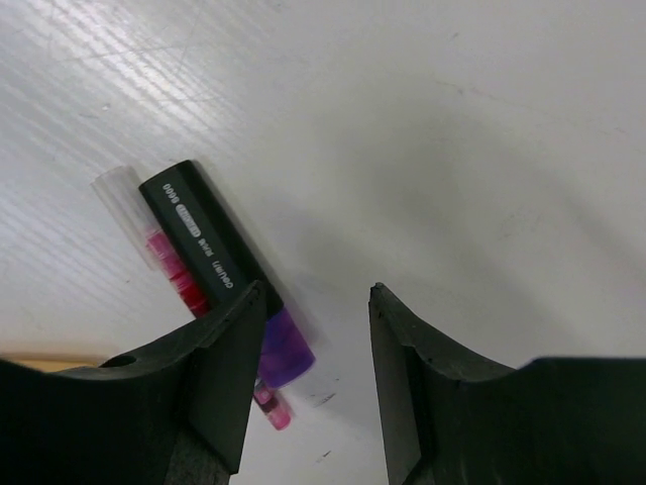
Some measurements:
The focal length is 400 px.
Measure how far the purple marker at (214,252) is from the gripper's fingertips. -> 44 mm
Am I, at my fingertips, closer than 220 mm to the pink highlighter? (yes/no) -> Yes
